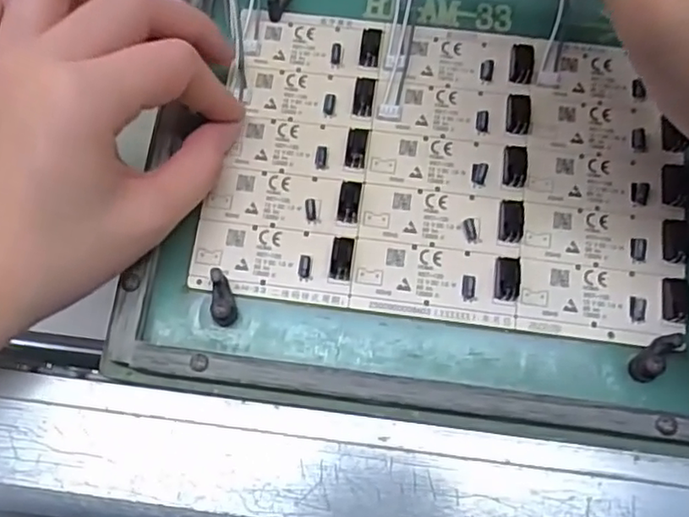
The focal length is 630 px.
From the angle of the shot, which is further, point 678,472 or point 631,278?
point 631,278

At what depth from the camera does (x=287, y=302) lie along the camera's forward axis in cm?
25.0

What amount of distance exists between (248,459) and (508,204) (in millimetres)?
142

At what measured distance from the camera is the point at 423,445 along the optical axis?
22.9cm

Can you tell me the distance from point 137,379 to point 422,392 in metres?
0.109

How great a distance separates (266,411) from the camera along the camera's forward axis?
232mm

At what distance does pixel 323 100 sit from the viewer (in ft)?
0.892

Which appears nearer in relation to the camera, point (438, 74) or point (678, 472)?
point (678, 472)

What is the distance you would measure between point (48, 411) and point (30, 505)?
0.107ft

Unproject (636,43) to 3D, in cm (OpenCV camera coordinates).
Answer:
(8.0, -5.9, 17.8)

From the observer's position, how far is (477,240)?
10.05 inches

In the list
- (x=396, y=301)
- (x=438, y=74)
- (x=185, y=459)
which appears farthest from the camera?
(x=438, y=74)

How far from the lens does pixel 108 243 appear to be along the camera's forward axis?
0.709 feet

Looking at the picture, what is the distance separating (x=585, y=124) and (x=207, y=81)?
0.157m

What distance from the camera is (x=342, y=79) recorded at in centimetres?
27.4

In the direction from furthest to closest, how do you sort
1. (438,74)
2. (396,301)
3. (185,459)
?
(438,74), (396,301), (185,459)

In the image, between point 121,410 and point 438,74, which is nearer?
point 121,410

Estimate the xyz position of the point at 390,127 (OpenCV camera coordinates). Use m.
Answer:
(0.019, -0.055, 0.269)

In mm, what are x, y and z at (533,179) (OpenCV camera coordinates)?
(77, -32, 263)

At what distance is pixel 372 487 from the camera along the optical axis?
22.1cm

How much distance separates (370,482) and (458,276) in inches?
3.39

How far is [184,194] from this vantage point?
0.231 metres
